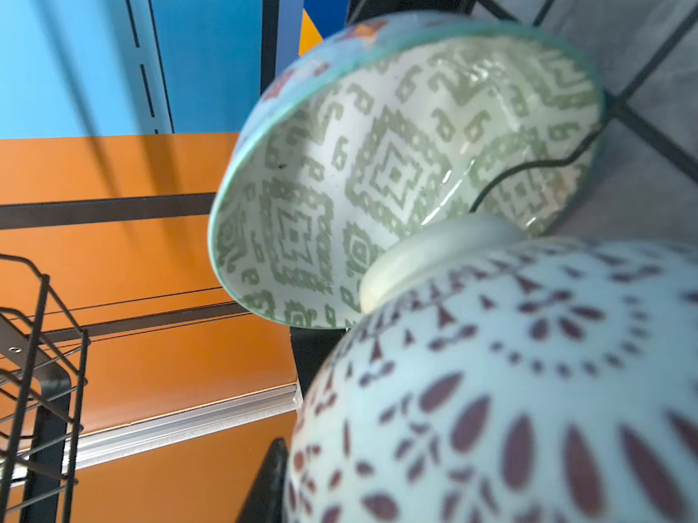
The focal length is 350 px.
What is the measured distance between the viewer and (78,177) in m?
0.25

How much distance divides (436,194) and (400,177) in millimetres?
17

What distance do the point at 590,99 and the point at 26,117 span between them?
0.29m

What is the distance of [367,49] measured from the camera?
0.229ft

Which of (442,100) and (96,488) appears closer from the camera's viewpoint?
(442,100)

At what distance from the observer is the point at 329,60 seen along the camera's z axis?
0.238ft

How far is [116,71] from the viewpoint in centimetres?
20.5

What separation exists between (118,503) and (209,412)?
201mm

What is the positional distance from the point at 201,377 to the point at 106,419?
195mm

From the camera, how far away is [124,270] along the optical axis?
1.104 ft

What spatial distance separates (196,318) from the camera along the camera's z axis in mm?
445

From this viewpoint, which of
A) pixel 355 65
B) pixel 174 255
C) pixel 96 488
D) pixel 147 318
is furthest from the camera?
pixel 96 488

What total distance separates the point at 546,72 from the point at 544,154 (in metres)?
0.03

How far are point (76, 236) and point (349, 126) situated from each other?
28.9cm

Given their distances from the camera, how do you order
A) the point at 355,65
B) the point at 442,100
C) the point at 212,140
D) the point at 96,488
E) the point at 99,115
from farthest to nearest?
the point at 96,488 > the point at 212,140 > the point at 99,115 > the point at 442,100 > the point at 355,65

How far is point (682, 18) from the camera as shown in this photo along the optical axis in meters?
0.09

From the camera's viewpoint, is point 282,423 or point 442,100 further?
point 282,423

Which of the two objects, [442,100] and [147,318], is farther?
[147,318]

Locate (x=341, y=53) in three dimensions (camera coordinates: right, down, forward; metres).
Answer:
(-0.002, -0.041, 0.073)

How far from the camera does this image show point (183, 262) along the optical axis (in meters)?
0.36

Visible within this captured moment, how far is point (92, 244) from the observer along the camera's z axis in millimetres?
299

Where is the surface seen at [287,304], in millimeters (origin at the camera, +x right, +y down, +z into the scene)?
(-26, 16, 140)

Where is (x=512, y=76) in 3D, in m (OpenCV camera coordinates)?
(0.045, -0.049, 0.103)
